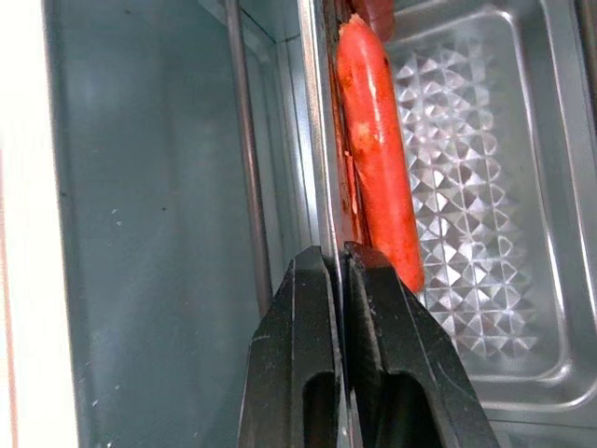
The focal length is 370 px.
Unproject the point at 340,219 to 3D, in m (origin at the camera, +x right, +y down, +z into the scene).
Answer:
(0.012, -0.001, 0.091)

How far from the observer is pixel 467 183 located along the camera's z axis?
22.5cm

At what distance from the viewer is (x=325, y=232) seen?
86mm

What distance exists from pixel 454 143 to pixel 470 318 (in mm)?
109

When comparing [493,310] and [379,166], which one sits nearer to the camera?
[379,166]

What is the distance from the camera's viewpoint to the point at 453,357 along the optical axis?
0.062 m

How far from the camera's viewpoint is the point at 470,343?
0.221 meters

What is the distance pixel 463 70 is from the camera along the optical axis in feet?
0.744

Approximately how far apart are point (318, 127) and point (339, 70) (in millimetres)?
37

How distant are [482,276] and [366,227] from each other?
5.59 inches

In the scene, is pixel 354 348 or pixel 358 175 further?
pixel 358 175

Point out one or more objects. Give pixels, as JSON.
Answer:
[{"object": "sausage tray", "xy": [447, 280]}]

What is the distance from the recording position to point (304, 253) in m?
0.084

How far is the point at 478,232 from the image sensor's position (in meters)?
0.222

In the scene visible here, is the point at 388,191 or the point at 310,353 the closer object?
the point at 310,353

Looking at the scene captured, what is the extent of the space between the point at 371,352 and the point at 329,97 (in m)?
0.062

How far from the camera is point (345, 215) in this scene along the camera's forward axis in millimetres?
97

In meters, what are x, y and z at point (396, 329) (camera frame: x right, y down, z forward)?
(0.018, 0.018, 0.063)
